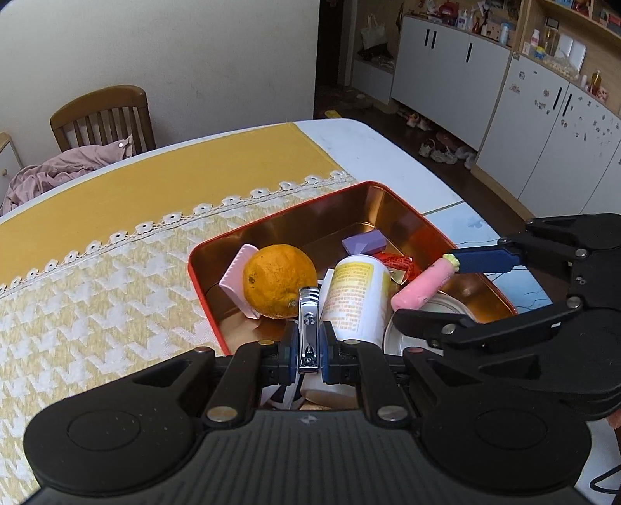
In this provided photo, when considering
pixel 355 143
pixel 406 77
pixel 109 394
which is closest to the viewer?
pixel 109 394

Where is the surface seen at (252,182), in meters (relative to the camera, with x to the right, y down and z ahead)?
(-0.069, -0.096, 0.350)

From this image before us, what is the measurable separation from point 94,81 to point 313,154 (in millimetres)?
929

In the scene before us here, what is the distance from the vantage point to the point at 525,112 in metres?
1.200

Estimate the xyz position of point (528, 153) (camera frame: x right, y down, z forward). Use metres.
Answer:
(1.348, -0.644, 1.310)

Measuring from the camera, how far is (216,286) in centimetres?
23.9

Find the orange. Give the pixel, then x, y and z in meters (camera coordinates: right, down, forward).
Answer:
(278, 280), at (-0.019, 0.014, 0.187)

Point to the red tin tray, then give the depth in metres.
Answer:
[271, 217], 0.223 metres

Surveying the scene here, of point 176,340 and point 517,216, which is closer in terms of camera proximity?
point 176,340

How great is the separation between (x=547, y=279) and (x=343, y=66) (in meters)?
2.645

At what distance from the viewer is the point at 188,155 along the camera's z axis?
1.280 feet

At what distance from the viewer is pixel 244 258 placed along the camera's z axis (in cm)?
21.4

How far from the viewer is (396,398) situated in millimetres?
65

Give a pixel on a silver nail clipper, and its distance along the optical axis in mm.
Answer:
(308, 330), 132 mm

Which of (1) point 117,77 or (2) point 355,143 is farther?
(1) point 117,77

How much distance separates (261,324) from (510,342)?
17.9 cm

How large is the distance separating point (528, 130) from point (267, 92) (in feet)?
4.931

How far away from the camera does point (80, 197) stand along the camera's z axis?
0.329m

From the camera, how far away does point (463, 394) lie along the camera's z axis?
0.060 meters

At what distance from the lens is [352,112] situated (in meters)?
2.318
